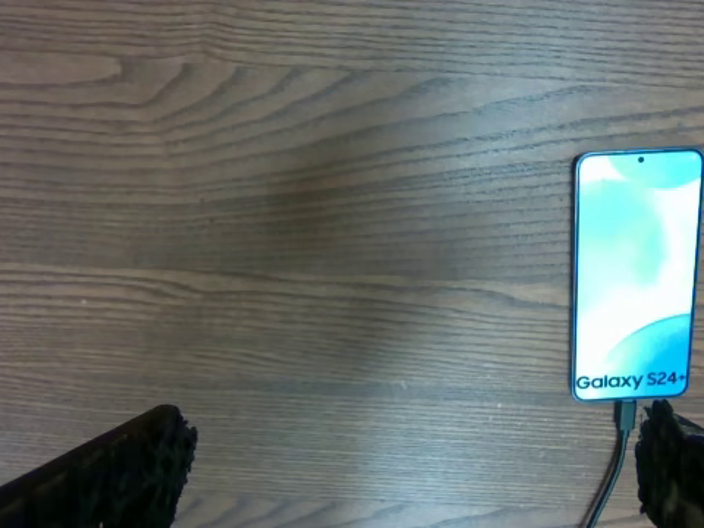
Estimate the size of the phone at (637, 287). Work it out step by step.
Actual size ≈ 15.5 cm
Endpoints: (636, 397), (639, 151)
Size in pixels = √((639 - 636)² + (397 - 151)²) = 246 px
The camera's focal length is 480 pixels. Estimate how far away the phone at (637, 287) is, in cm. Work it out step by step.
Distance from the camera = focal length × actual size / size in pixels = 480 × 15.5 / 246 = 30.2 cm
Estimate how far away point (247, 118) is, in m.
0.28
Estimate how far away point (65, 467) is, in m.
0.07
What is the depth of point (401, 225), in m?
0.29
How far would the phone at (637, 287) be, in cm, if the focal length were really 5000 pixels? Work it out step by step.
Distance from the camera = focal length × actual size / size in pixels = 5000 × 15.5 / 246 = 315.0 cm
